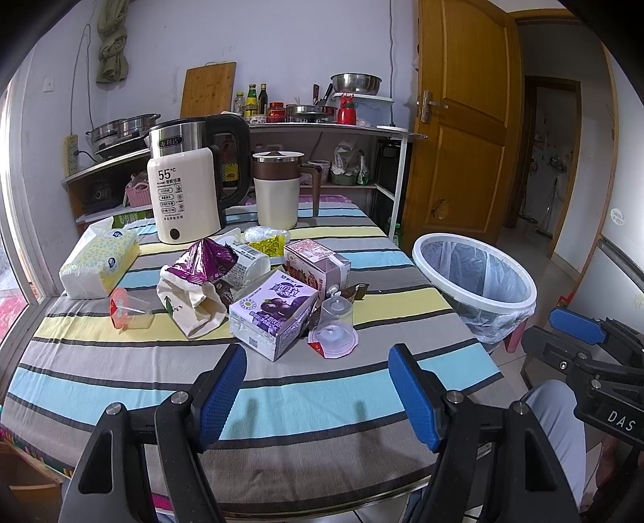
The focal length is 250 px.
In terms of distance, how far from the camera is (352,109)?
0.879 m

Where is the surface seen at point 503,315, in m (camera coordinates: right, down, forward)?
(0.251, 0.046, 0.268)

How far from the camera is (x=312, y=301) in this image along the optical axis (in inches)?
9.00

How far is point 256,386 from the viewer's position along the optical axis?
18.3 centimetres

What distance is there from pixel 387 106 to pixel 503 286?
1.118m

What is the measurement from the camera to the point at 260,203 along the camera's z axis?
41.0cm

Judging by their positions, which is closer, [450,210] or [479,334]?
[479,334]

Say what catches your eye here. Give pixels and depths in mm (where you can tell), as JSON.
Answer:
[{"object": "tissue pack", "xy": [101, 264]}, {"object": "pink carton", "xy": [316, 264], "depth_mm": 246}, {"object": "clear plastic cup", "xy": [335, 328]}, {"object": "red lid", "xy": [127, 310], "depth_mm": 216}, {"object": "kettle", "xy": [189, 193], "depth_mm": 356}, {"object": "purple juice carton", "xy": [274, 312], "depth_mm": 204}]

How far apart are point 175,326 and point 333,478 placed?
8.27 inches

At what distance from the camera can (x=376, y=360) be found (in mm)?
210

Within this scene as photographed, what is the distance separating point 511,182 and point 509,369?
122.9 centimetres

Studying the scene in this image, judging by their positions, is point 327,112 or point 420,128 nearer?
point 327,112

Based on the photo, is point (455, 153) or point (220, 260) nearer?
point (220, 260)

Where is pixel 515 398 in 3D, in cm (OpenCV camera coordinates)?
(18.8, 11.3, 16.1)

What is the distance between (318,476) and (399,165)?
3.789ft

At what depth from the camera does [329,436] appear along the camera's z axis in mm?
150

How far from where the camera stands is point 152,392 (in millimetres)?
161

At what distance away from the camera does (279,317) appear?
20.1 cm
